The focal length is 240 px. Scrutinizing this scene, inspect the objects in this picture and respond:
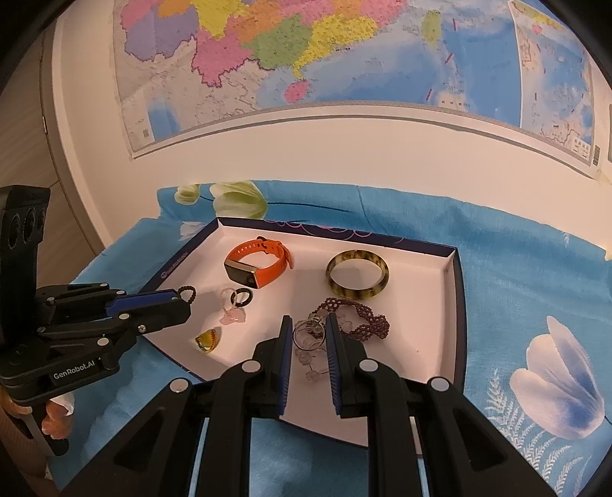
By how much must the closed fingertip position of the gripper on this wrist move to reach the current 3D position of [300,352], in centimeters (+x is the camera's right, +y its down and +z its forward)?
(-0.6, 3.1, 4.4)

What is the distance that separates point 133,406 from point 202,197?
1.188ft

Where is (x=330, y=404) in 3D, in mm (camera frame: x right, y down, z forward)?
(16, 95, 139)

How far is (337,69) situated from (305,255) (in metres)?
0.225

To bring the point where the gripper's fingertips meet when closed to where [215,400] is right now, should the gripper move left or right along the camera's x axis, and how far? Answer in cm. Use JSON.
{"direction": "left", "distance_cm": 2.9}

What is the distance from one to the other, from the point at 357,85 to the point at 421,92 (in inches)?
2.86

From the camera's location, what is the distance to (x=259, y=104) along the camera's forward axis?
26.5 centimetres

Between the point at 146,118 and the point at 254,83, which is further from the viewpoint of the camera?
the point at 146,118

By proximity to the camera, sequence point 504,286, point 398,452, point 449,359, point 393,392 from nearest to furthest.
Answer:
point 398,452 < point 393,392 < point 449,359 < point 504,286

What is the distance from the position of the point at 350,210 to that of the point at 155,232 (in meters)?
0.347

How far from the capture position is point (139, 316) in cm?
11.7

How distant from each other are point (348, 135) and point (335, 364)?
26.3 centimetres

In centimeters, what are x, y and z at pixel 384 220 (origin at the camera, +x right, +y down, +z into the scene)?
(9.4, -5.4, 27.4)

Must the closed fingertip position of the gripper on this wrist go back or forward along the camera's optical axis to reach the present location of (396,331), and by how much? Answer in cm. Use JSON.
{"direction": "forward", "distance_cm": 4.6}

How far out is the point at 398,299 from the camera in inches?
7.76

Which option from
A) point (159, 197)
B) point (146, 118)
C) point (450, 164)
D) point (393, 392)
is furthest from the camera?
point (159, 197)

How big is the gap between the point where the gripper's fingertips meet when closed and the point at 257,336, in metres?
0.078

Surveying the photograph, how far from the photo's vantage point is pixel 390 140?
23.6 cm

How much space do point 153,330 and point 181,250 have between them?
0.521 ft

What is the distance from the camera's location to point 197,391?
0.226 ft

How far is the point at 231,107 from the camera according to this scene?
28.1 cm

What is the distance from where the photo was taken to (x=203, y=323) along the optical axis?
20.4 cm

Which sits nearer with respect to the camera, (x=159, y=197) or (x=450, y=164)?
(x=450, y=164)

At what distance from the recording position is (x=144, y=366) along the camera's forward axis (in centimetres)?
17.0

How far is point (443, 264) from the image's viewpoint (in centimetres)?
20.9

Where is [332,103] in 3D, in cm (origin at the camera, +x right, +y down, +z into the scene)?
(3.0, -19.3, 23.3)

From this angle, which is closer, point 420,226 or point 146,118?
point 420,226
